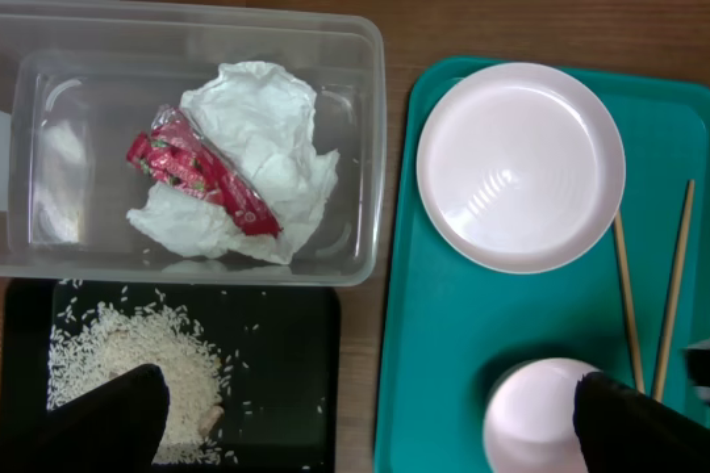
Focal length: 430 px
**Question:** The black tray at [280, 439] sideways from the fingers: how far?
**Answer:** 8.3 centimeters to the left.

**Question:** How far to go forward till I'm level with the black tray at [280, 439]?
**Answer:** Approx. 19.3 centimeters.

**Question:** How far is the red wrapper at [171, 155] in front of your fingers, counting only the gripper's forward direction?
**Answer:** Approx. 26.8 centimeters.

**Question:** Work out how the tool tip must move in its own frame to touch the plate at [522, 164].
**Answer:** 13.7 centimeters to the right, 4.0 centimeters down, 31.2 centimeters forward.

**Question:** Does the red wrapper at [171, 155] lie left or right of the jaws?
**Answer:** Left.

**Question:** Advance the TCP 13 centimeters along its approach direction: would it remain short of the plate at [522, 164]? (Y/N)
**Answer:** Y.

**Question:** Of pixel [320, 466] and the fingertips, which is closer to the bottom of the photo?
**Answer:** Pixel [320, 466].

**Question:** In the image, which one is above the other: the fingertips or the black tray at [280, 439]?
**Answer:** The fingertips.

